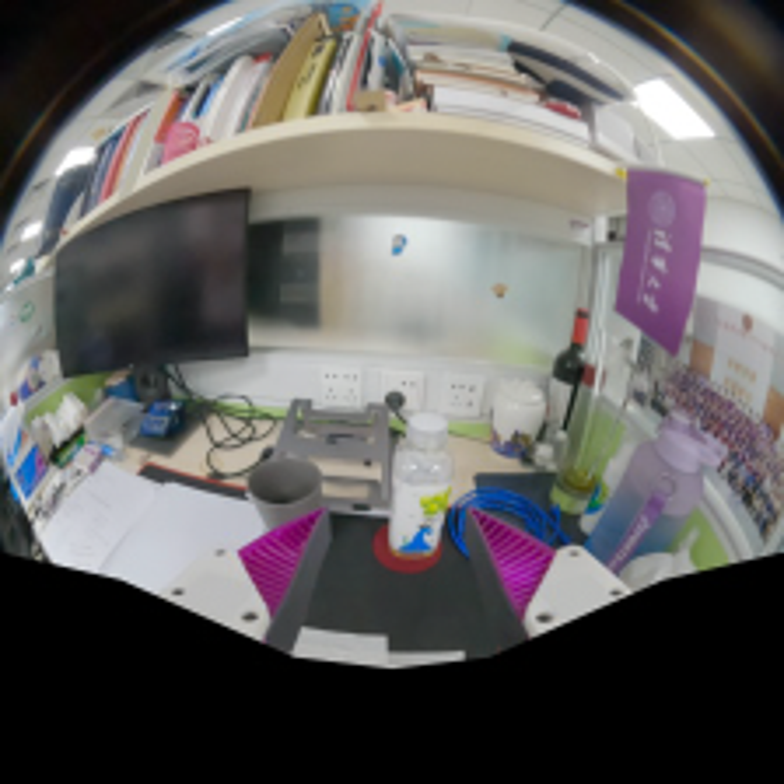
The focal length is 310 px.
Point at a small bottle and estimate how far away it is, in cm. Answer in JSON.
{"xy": [421, 491], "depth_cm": 26.8}
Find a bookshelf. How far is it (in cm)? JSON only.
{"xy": [334, 148], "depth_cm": 28.7}
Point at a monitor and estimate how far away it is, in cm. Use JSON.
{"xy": [155, 281], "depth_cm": 42.0}
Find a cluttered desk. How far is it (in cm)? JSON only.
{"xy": [159, 519], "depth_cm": 31.8}
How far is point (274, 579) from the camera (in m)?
0.081
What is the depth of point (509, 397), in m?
0.491
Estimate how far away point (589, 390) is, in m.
0.417
